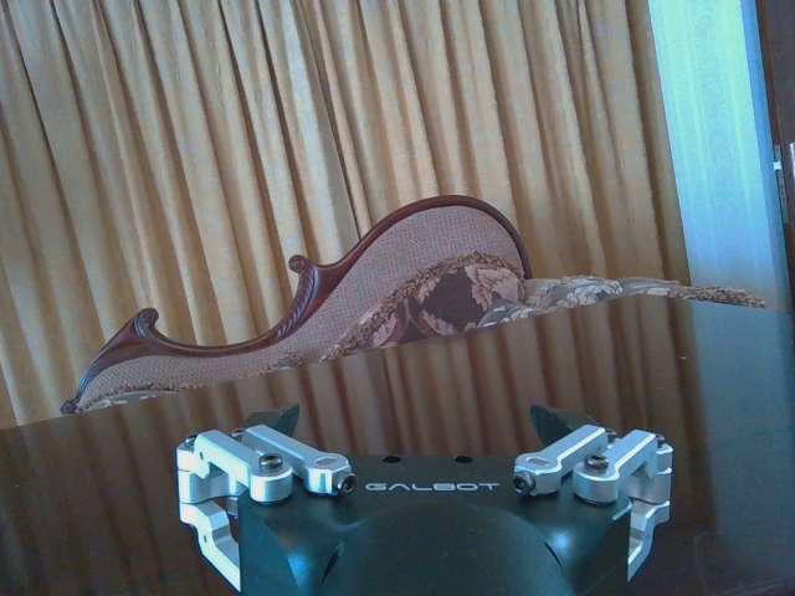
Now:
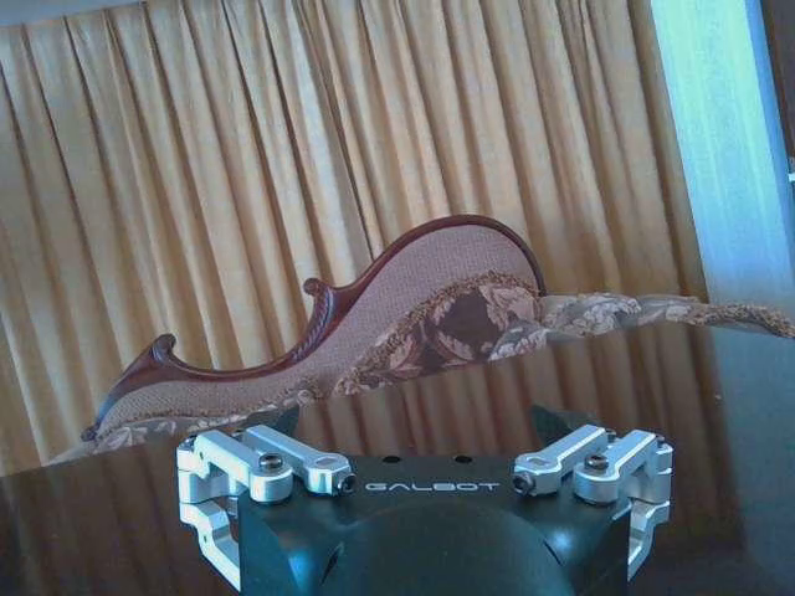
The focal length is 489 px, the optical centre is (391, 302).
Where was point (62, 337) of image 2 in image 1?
[43, 310]
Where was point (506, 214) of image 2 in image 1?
[494, 196]
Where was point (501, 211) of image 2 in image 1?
[489, 193]
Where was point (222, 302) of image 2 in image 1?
[207, 278]
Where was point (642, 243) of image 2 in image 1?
[629, 230]
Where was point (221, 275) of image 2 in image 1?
[206, 251]
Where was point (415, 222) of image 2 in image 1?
[403, 202]
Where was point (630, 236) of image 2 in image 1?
[617, 223]
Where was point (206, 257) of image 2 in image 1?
[191, 233]
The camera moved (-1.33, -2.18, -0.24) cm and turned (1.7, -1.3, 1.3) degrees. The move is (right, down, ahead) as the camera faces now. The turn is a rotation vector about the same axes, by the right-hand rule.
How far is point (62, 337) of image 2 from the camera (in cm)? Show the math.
Same point in image 1: (43, 310)
Lens distortion: small
With the camera's turn undone = (43, 310) rotated by (-1.7, 1.3, -1.3) degrees = (59, 332)
Disparity in y = 332 − 337 = -5 px, too small to triangulate
Estimated depth ≈ 220.1 cm
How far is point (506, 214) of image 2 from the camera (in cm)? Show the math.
Same point in image 1: (494, 196)
Lens distortion: small
With the camera's turn undone = (494, 196) rotated by (-1.7, 1.3, -1.3) degrees = (503, 208)
Disparity in y = 208 − 214 = -6 px, too small to triangulate
Estimated depth ≈ 229.3 cm
